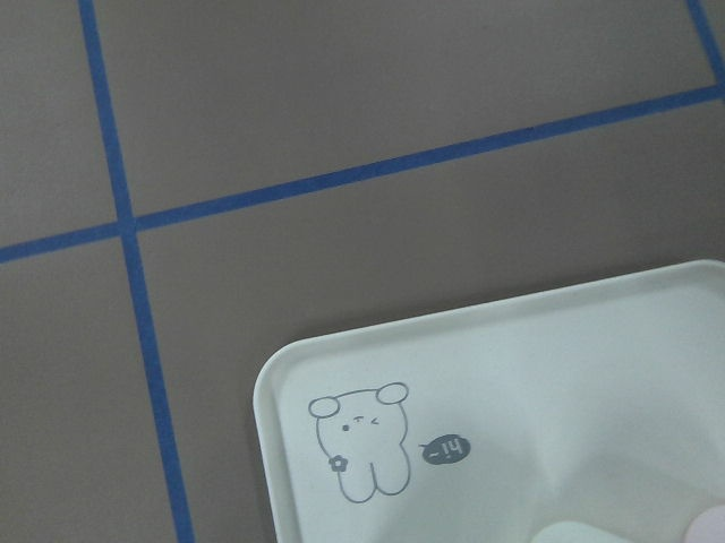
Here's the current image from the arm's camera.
**Question:** From this vantage point, how far off is the surface at x=640, y=336? [cm] Leave out the unit.
**Answer:** 31.9

**Question:** how far the surface at x=24, y=115 from the surface at x=306, y=235
[cm] Leave out the unit.
**Answer:** 20.4

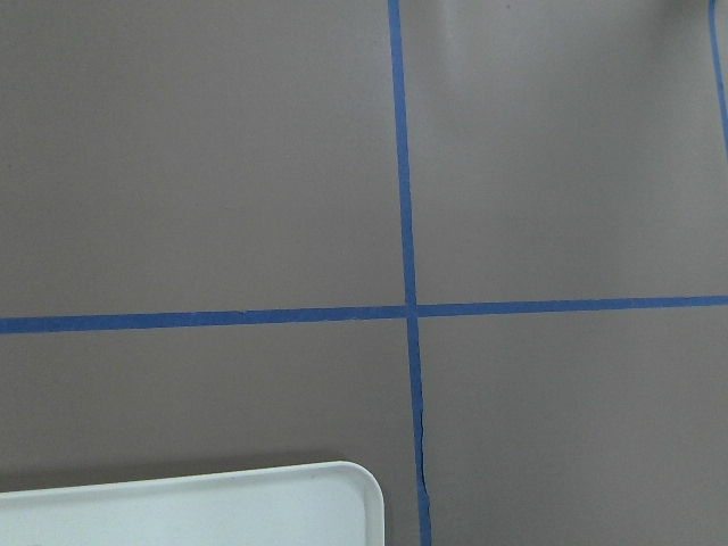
**Question:** From this vantage point, how far off is the surface at x=294, y=159? [cm] Leave out the unit.
**Answer:** 40.8

**Question:** how far the surface at x=46, y=337 from the surface at x=646, y=160
[cm] Leave out the unit.
**Answer:** 54.8

